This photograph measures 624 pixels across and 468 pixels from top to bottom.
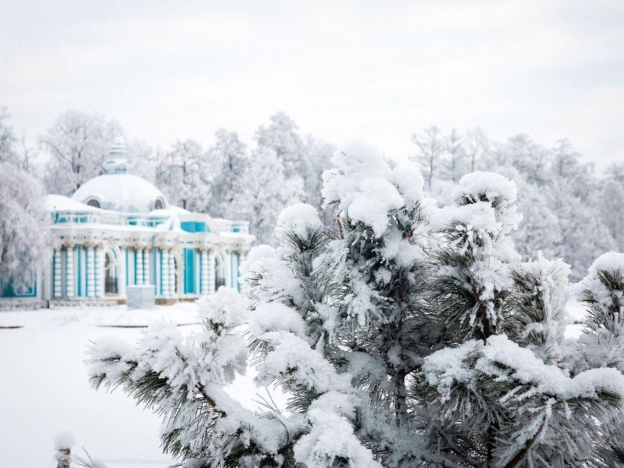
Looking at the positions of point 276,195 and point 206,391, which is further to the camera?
point 276,195

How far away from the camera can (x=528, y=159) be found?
41920 mm

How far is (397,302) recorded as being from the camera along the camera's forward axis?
2029mm

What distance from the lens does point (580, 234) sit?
3613 cm

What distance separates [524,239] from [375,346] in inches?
1373

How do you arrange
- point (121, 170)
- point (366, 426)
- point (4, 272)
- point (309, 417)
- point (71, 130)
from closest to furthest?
1. point (309, 417)
2. point (366, 426)
3. point (4, 272)
4. point (121, 170)
5. point (71, 130)

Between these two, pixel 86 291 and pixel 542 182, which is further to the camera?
pixel 542 182

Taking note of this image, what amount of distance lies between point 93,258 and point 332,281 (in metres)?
27.5

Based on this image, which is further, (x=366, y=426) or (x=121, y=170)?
(x=121, y=170)

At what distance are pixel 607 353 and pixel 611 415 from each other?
0.90 ft

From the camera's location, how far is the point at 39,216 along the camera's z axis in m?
27.3

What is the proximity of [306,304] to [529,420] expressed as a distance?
0.73m

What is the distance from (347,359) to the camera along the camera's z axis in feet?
6.64

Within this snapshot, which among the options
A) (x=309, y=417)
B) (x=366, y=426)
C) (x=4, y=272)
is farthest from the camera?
(x=4, y=272)

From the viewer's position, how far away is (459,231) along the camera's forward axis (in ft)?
6.19

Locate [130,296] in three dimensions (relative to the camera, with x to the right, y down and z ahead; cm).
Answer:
(-670, 230, 2415)

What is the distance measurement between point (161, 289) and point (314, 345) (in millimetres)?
28578

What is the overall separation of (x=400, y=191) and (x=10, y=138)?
39.7m

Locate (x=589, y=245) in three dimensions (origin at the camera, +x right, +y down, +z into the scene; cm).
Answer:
(1522, 65, 3560)

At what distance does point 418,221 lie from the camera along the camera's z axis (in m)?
2.00

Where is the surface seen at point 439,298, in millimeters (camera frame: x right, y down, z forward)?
(391, 197, 1991)

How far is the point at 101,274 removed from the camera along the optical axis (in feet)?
91.4

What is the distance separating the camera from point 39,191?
27483 millimetres
